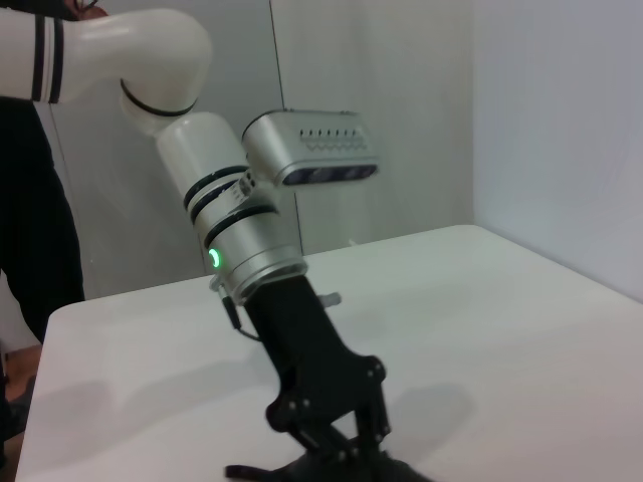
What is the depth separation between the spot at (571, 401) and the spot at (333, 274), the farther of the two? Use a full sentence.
The depth gap between the spot at (571, 401) and the farther spot at (333, 274) is 10.7 inches.
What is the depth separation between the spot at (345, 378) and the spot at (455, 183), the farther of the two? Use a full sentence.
The depth gap between the spot at (345, 378) and the farther spot at (455, 183) is 32.5 inches.
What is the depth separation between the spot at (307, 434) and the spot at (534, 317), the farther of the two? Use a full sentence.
The depth gap between the spot at (307, 434) and the farther spot at (534, 317) is 10.4 inches.
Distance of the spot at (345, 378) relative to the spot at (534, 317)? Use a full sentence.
The real-world distance between the spot at (534, 317) and the spot at (345, 378) is approximately 12.5 inches.
